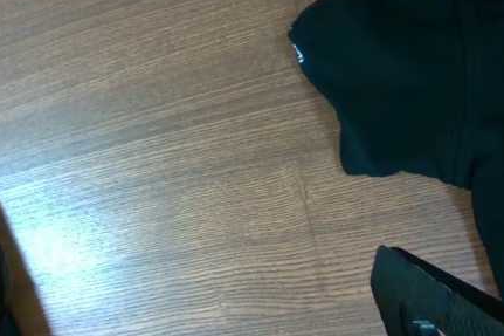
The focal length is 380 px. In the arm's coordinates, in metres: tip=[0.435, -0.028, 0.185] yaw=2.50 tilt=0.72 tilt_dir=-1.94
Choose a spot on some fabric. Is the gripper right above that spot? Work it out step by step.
Fabric: pixel (434, 45)
Spot straight below the gripper: (259, 237)
Offset right in the image ≈ 0.126 m
Offset up in the image ≈ 0.129 m
Image right, in the arm's axes = (cos(yaw), sin(yaw)) = (cos(2.50), sin(2.50)) = (-0.801, 0.598)
Image up, in the arm's axes = (-sin(yaw), cos(yaw)) = (-0.598, -0.801)
Move = offset right × image right + offset up × image up = 0.126 × (-0.801, 0.598) + 0.129 × (-0.598, -0.801) = (-0.178, -0.028) m
Target = tip + move = (0.435, -0.028) + (-0.178, -0.028) = (0.257, -0.056) m
Length of the move = √((-0.178)² + (-0.028)²) = 0.180 m
Lined up (within 0.02 m)? 0.180 ≥ 0.02, so no
